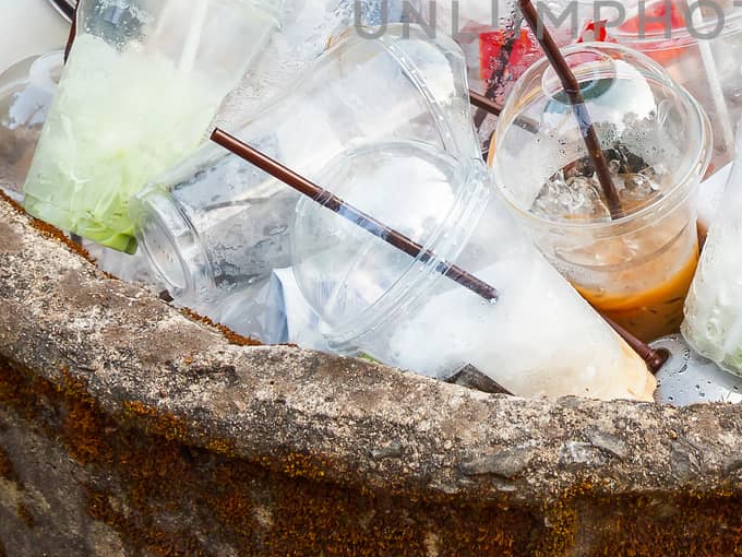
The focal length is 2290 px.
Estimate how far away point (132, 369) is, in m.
0.901
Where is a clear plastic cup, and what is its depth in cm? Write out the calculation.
Location: (435, 303)
Edge pixels: (307, 201), (653, 396)
Apparent size = sqrt((653 - 307)**2 + (396 - 201)**2) = 397 px
True size ~ 16.8 cm
Distance from the camera = focal length * true size / apparent size = 2290 * 16.8 / 397 = 96.9 cm
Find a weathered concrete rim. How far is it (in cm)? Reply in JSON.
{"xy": [560, 445], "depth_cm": 86.6}
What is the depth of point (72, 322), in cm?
91.9
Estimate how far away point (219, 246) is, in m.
1.015
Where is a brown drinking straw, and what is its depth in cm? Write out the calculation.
Location: (352, 212)
Edge pixels: (213, 131), (495, 299)
Apparent size = sqrt((495 - 213)**2 + (299 - 131)**2) = 328 px
True size ~ 13.8 cm
Distance from the camera = focal length * true size / apparent size = 2290 * 13.8 / 328 = 96.3 cm
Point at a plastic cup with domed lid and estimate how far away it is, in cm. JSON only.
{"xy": [155, 51], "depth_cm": 104.0}
